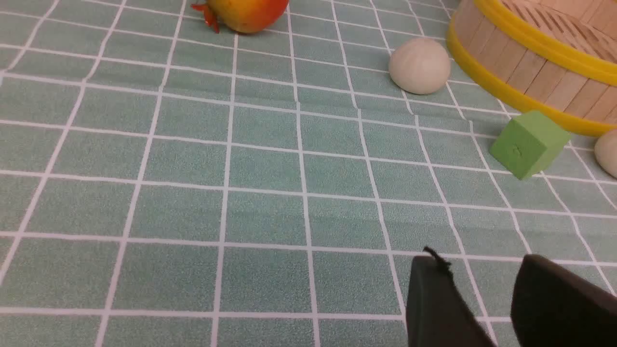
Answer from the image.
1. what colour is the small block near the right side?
green
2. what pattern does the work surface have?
It has a grid of pale lines over a grey-green surface.
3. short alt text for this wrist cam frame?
Assorted objects on a tiled surface
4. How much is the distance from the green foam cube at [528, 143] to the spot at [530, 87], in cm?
9.5
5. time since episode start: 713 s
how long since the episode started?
713 s
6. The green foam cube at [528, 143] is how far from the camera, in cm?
31.3
